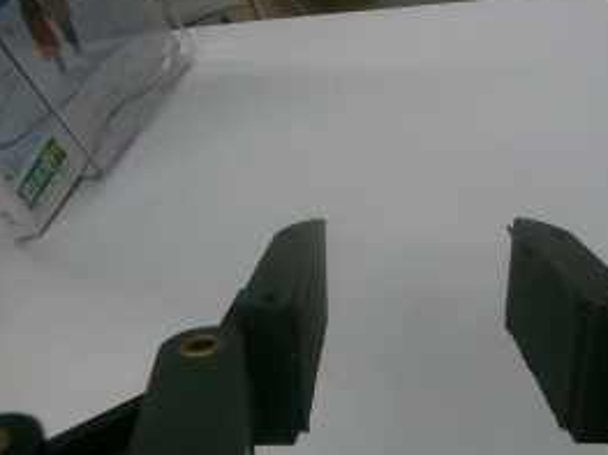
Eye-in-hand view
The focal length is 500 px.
Camera distance of point [253, 58], in inches?
Approximately 15.0 in.
How far does point [336, 183] sit from point [389, 3], in inches?
Approximately 72.6 in.
depth of point [599, 162]
(in inches)
Approximately 8.6 in.
How far is point [549, 211] from where the picture was taken, in inches?
Approximately 8.2 in.
From where the camera stands, is point [336, 183] or point [586, 213] closer?
Point [586, 213].
